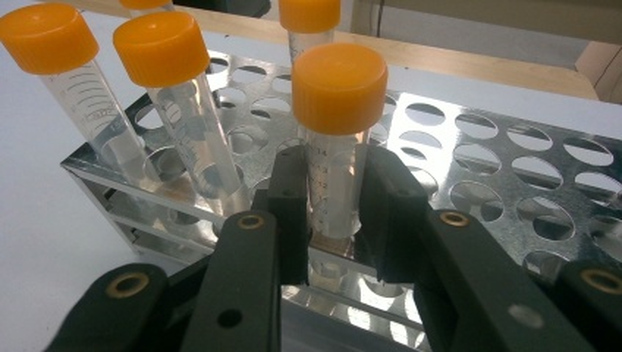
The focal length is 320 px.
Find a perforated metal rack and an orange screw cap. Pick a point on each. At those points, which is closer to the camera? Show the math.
Perforated metal rack: pixel (524, 172), depth ≈ 12.9 cm
Orange screw cap: pixel (159, 40), depth ≈ 7.3 cm
Compare the depths: 7.3 < 12.9
Answer: orange screw cap
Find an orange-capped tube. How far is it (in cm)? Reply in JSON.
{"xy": [339, 75], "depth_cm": 6.1}
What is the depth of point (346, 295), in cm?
11.7
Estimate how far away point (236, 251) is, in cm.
6.3
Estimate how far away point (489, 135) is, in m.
0.148
